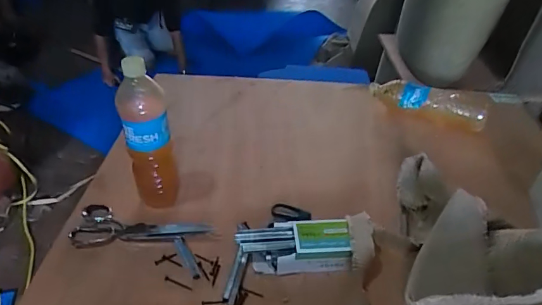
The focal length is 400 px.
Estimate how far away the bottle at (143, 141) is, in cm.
66.9
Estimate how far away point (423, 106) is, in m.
0.908
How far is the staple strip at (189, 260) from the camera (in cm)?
64.3
